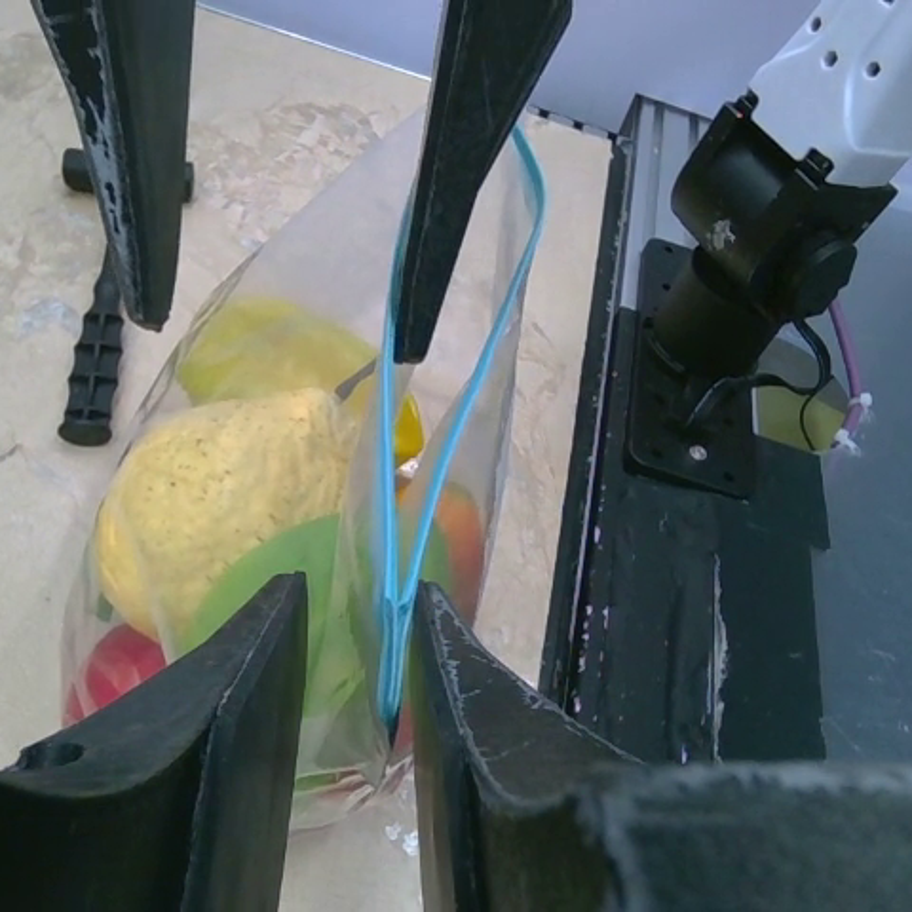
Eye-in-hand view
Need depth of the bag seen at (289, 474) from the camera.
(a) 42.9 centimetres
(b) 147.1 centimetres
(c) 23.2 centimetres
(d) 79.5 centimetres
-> c
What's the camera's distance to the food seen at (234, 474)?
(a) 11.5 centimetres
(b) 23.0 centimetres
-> b
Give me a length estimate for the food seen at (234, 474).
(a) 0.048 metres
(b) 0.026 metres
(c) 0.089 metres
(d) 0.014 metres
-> c
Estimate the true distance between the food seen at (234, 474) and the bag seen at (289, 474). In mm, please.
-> 15 millimetres
